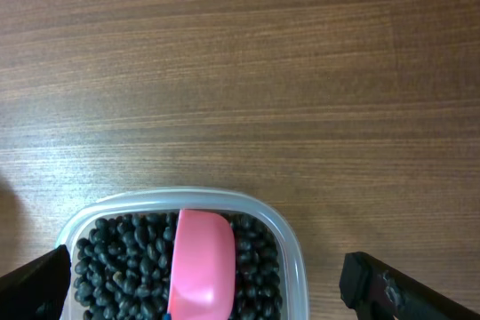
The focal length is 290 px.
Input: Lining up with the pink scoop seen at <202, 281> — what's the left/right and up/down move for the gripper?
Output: That's 0.4 cm left and 5.1 cm down.
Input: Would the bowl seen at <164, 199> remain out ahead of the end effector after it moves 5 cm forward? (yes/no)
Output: Yes
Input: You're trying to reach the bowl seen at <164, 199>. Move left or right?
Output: Left, no doubt.
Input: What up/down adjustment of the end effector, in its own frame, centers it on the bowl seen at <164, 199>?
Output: It's 2.7 cm down in the gripper's frame.
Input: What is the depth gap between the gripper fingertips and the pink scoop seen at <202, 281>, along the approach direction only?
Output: The pink scoop seen at <202, 281>: 4.0 cm.
